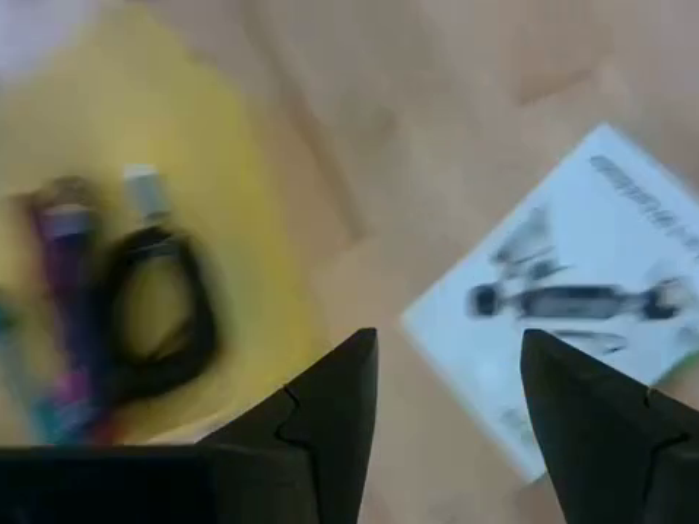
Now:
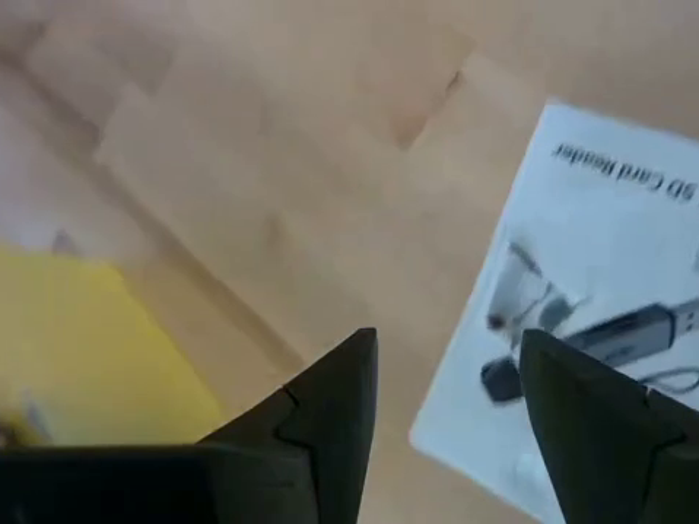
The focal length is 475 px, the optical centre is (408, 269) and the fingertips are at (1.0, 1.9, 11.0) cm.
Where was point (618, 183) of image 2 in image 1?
[620, 197]
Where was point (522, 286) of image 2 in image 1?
[530, 240]
